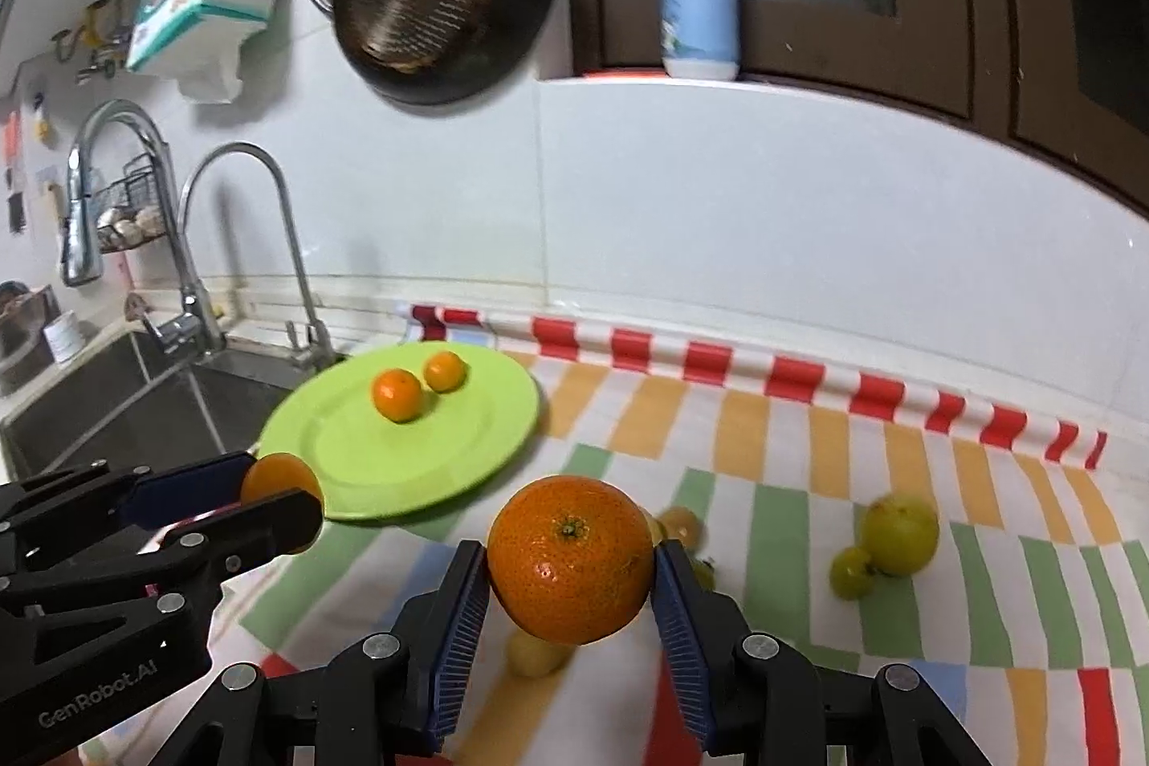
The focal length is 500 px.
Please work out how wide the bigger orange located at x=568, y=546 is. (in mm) About 38 mm.
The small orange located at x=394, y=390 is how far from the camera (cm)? About 35.1 cm.
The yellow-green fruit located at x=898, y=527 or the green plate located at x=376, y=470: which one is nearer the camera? The yellow-green fruit.
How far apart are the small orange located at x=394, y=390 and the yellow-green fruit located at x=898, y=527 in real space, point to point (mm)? About 342 mm.
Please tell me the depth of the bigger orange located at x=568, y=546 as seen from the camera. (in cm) About 10.3 cm.
